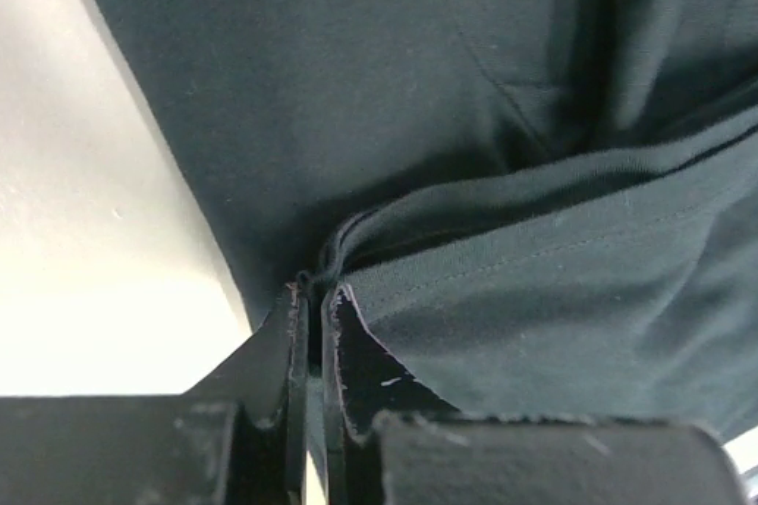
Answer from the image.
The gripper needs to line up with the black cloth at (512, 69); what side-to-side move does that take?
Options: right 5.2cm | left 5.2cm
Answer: right 5.2cm
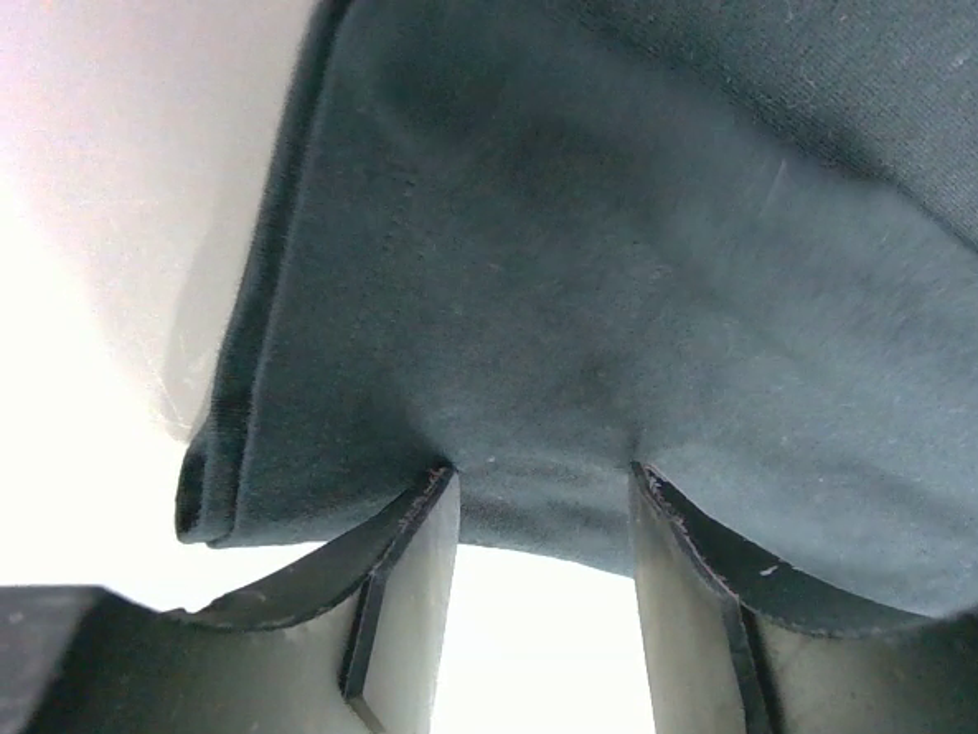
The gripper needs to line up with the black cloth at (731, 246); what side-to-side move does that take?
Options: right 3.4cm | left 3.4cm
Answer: right 3.4cm
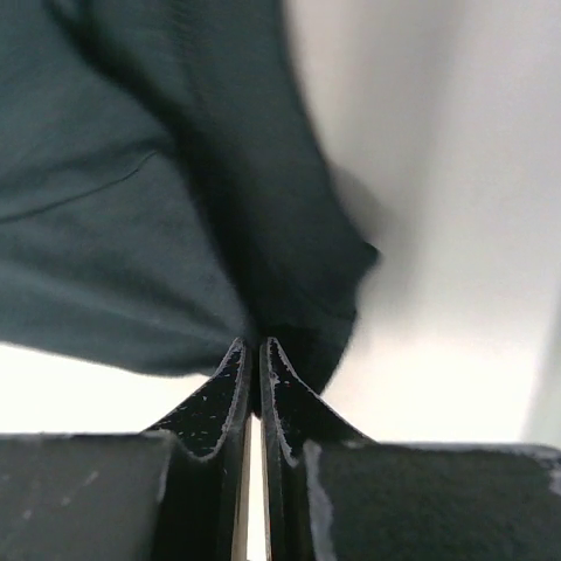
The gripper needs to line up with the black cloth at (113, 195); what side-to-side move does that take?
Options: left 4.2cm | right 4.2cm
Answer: left 4.2cm
